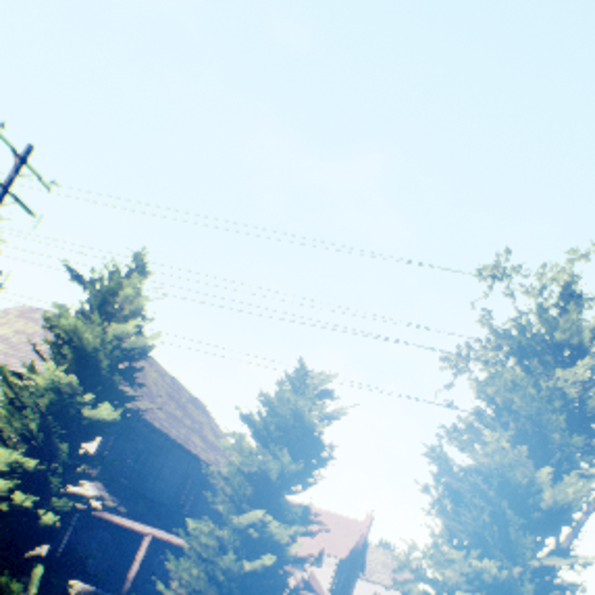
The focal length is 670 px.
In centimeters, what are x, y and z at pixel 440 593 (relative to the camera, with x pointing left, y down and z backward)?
(-273, 575, -1179)

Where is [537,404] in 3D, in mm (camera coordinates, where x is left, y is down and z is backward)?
(-4889, 2223, -12762)

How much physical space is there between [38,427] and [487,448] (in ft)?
33.6

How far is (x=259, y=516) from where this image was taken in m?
13.7

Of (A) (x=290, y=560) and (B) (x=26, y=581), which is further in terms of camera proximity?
(B) (x=26, y=581)

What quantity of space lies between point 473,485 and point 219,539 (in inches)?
210

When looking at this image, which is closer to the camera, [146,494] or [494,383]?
[494,383]

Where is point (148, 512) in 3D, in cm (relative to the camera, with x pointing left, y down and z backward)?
(570, 864, -2609)

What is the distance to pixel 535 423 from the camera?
42.3 feet

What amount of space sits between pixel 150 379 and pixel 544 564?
22.3m

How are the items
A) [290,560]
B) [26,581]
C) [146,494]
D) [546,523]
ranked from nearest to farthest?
1. [546,523]
2. [290,560]
3. [26,581]
4. [146,494]

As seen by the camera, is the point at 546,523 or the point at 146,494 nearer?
the point at 546,523

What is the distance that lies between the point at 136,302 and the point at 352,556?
163 ft

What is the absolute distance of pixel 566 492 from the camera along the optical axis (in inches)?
475

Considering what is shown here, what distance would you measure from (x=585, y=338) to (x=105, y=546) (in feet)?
65.0

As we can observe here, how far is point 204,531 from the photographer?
45.3ft

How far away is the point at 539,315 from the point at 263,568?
8.35m

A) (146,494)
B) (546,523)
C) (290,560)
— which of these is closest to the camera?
(546,523)

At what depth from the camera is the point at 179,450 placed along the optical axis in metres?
28.9

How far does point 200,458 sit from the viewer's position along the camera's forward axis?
3036 centimetres

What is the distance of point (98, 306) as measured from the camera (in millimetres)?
17948

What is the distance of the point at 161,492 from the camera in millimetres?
28293

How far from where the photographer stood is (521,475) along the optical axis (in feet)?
39.1
